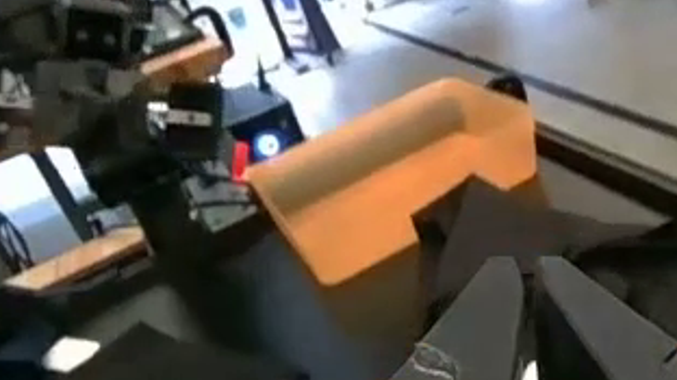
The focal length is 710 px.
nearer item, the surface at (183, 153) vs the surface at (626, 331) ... The surface at (626, 331)
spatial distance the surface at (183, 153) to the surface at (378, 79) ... 342.1 cm
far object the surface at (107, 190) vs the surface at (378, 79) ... The surface at (378, 79)
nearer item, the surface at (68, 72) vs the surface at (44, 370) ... The surface at (68, 72)
